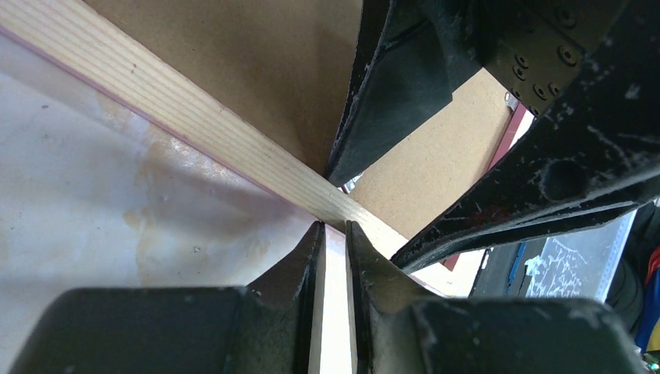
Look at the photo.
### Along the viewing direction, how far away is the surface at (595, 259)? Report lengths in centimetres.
It's about 53.2 centimetres away.

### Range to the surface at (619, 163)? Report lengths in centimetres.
The depth is 5.4 centimetres.

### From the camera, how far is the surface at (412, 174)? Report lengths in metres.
About 0.191 metres from the camera.

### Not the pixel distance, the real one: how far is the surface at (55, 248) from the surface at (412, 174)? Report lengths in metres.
Around 0.159 metres.

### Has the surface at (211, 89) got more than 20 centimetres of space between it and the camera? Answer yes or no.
no

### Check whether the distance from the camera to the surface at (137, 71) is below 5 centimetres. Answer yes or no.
no

